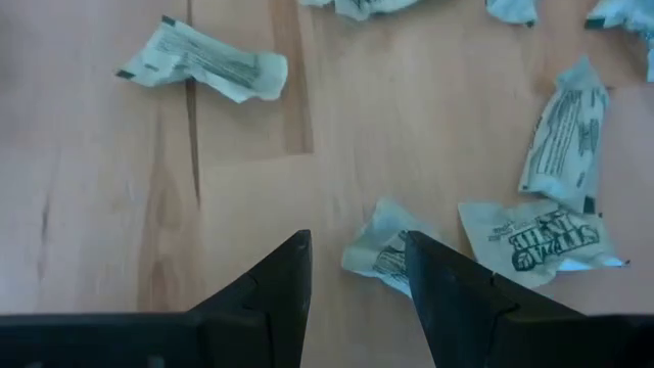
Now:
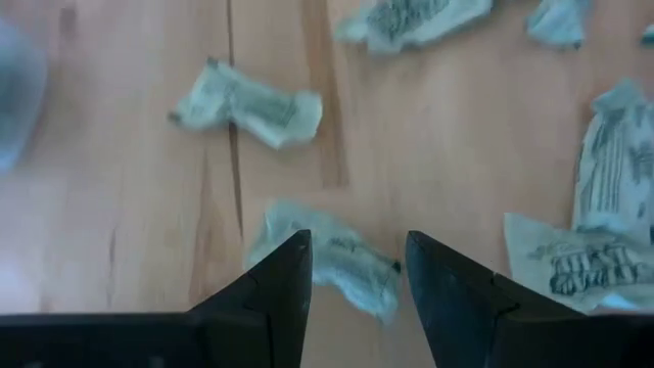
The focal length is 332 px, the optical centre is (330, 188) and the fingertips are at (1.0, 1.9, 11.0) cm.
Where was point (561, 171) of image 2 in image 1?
[517, 141]
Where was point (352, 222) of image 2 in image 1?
[315, 190]
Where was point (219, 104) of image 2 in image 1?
[175, 63]
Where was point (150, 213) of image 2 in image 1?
[93, 178]
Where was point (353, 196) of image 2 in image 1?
[317, 161]
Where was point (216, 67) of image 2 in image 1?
[172, 27]
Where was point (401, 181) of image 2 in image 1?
[365, 148]
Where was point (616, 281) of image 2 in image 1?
[567, 247]
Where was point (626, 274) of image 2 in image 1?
[574, 238]
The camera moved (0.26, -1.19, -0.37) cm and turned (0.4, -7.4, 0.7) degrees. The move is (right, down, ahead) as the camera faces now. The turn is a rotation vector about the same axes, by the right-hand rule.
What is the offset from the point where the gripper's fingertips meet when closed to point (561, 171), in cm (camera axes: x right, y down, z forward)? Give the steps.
Match in image 1: (517, 141)
Lens distortion: small
Without the rotation = (517, 141) rotated by (-0.4, 7.4, -0.7) degrees = (577, 137)
Shift in y = 137 − 171 = -34 px
Pixels from centre = 137 − 188 = -51 px
Depth = (focal length × move down − pixels from centre × move ahead) ÷ shift = (332 × (-1.19) − (-51) × (-0.37)) ÷ (-34) = (-395.08 − 18.87) ÷ (-34) = -413.95 ÷ (-34) = 12.2 cm
Right of the camera = (x − centre x) × depth ÷ focal length = (561 − 330) × 12.2 ÷ 332 = 8.5 cm
Down from the camera = (y − centre y) × depth ÷ focal length = (171 − 188) × 12.2 ÷ 332 = -0.6 cm
From the fingertips = (right, down, depth) − fingertips = (8.5, -0.6, 12.2) − (1.0, 1.9, 11.0) = (7.5, -2.5, 1.2) cm
Between the fingers? no
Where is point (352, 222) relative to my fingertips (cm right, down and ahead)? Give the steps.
Match in image 1: (315, 190)
Lens distortion: small
Without the rotation = (315, 190) rotated by (-0.4, 7.4, -0.7) degrees = (358, 192)
Shift in y = 192 − 222 = -30 px
Pixels from centre = 192 − 188 = 4 px
Depth = (focal length × move down − pixels from centre × move ahead) ÷ shift = (332 × (-1.19) − 4 × (-0.37)) ÷ (-30) = (-395.08 − (-1.48)) ÷ (-30) = -393.6 ÷ (-30) = 13.1 cm
Right of the camera = (x − centre x) × depth ÷ focal length = (352 − 330) × 13.1 ÷ 332 = 0.9 cm
Down from the camera = (y − centre y) × depth ÷ focal length = (222 − 188) × 13.1 ÷ 332 = 1.3 cm
From the fingertips = (right, down, depth) − fingertips = (0.9, 1.3, 13.1) − (1.0, 1.9, 11.0) = (-0.1, -0.6, 2.1) cm
Between the fingers? no
